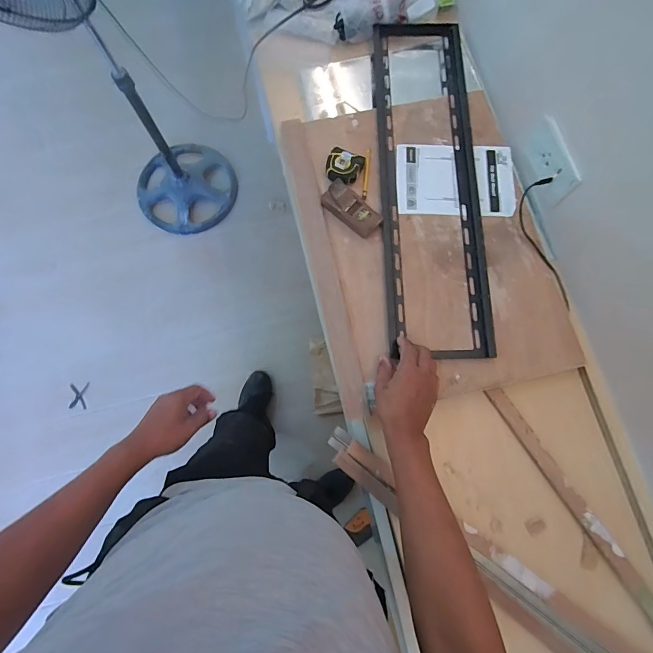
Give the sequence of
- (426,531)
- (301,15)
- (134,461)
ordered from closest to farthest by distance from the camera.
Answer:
(426,531) → (134,461) → (301,15)

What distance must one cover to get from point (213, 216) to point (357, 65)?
965 millimetres

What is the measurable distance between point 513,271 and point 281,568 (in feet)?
1.82

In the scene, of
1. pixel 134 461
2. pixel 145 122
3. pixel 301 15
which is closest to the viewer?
pixel 134 461

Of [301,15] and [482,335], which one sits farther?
[301,15]

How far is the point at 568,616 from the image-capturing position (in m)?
0.55

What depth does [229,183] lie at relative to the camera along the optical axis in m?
1.55

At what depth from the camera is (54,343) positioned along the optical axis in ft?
4.77

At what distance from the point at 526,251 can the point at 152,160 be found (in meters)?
1.51

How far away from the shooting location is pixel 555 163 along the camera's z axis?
602 millimetres

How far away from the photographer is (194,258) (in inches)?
61.63

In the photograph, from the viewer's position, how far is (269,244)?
5.066 ft

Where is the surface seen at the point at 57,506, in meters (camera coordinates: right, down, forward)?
(-0.280, 0.188, 0.393)

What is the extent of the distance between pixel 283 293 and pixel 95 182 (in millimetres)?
921

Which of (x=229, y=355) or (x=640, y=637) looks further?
(x=229, y=355)

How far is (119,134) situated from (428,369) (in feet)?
5.58

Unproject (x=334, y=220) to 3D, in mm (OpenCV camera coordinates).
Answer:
(13, -183, 650)

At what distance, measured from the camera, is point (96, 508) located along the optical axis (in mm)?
427

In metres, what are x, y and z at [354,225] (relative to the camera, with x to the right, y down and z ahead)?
(0.047, -0.169, 0.630)

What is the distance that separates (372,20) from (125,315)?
4.271 feet

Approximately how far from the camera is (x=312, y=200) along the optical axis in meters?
0.66

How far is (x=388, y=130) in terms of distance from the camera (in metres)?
0.69

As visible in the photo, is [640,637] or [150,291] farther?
[150,291]
